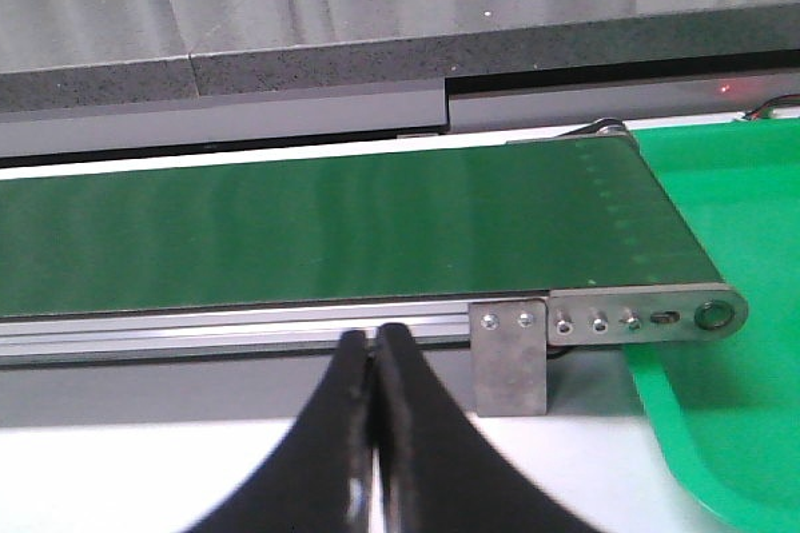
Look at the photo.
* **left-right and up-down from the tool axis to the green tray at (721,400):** right: 161 mm, then down: 127 mm
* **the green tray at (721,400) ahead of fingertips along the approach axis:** 160 mm
